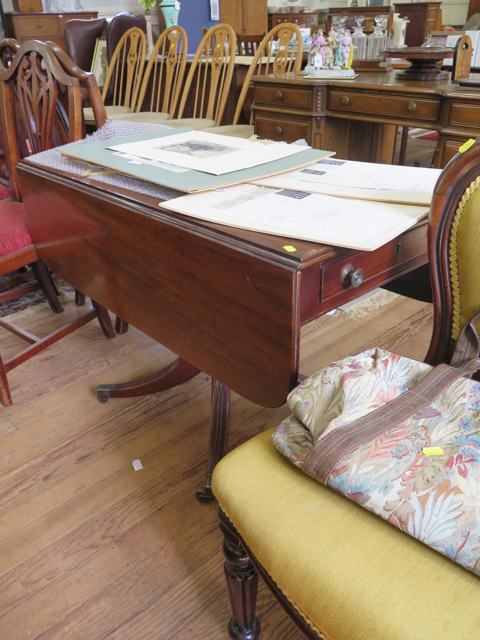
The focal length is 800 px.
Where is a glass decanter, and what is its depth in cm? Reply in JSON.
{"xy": [376, 40], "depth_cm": 407.9}
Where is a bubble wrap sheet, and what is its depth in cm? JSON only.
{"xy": [113, 178], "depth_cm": 247.6}
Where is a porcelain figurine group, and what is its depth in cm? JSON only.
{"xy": [332, 50], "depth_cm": 392.5}
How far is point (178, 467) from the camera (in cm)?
272.7
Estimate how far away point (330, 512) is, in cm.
201.7
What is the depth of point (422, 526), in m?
1.95
